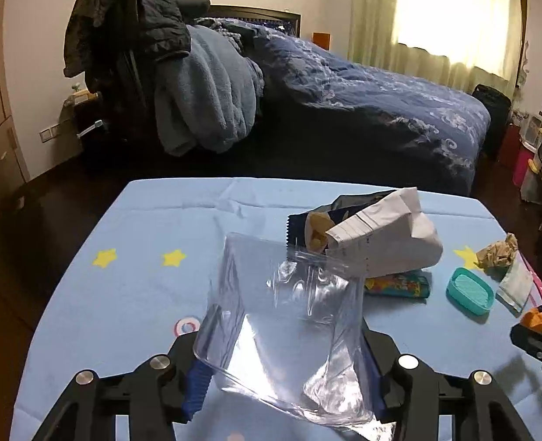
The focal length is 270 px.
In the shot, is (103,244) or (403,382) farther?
(103,244)

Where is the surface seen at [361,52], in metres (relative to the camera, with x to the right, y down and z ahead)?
(1.115, -2.169, 2.796)

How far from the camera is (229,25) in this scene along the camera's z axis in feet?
2.44

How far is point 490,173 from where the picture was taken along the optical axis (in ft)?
5.85

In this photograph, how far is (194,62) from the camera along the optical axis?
527 millimetres

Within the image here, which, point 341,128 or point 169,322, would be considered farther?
point 341,128

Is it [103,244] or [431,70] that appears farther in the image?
[431,70]

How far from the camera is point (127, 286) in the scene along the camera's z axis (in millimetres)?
210

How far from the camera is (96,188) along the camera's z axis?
1.36 m

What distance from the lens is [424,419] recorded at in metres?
0.04

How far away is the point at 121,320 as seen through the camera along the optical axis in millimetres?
182

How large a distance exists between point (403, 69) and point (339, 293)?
133.96 inches

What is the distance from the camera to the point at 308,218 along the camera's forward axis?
20.6 centimetres

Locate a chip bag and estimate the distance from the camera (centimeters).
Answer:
[317,229], 20.3 centimeters

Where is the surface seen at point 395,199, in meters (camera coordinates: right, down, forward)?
(0.097, -0.017, 0.193)

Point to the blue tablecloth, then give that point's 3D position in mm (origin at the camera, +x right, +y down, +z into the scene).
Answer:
(134, 273), at (-128, 47, 223)

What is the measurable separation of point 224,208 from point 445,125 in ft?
1.87

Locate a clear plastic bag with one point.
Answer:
(287,326)

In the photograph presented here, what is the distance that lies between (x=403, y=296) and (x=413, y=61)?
330.4 centimetres

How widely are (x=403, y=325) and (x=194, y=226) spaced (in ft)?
0.74
